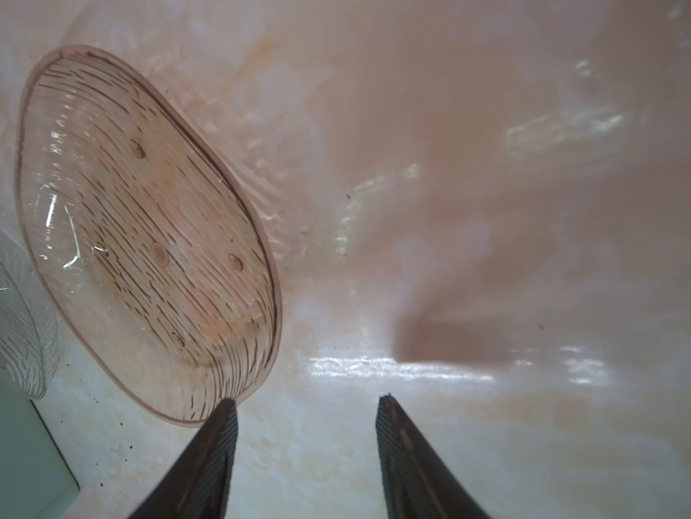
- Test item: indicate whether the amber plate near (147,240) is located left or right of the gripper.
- Left
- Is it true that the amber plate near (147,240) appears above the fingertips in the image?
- Yes
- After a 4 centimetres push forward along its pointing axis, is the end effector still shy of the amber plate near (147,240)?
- Yes
